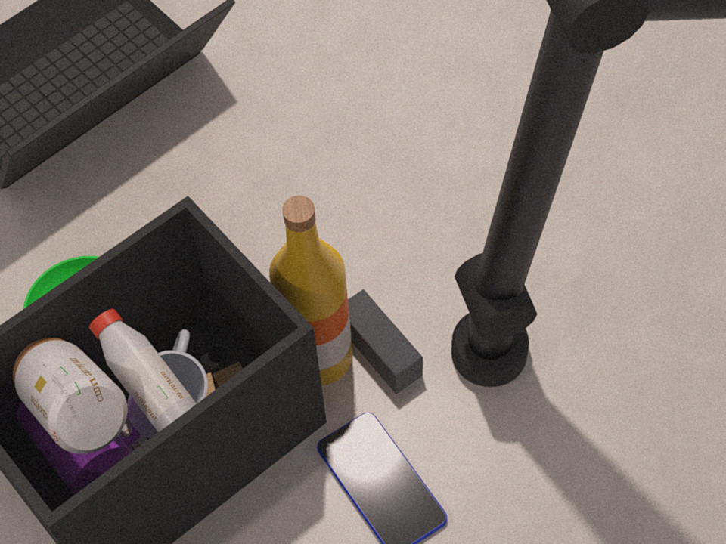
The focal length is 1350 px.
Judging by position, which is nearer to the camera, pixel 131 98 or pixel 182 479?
pixel 182 479

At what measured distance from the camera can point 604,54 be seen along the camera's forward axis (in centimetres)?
170.5

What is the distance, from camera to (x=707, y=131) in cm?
164.0

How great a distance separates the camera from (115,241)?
62.54 inches

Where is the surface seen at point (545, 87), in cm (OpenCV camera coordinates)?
(14.6, -14.8, 107.6)

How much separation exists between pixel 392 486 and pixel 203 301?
298mm

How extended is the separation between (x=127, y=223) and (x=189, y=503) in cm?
39.3

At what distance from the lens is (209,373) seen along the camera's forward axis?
1438 millimetres

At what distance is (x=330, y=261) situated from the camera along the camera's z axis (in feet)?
4.313

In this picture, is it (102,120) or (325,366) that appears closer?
(325,366)

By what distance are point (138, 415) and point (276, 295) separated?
0.644ft

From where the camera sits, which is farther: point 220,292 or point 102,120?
point 102,120

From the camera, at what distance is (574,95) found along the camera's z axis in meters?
1.076

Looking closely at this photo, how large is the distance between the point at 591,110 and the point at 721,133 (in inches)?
6.25

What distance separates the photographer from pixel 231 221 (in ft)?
5.241

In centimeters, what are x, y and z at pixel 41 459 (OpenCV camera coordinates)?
(-34.5, 20.2, 144.9)

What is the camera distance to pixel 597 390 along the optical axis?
4.828ft
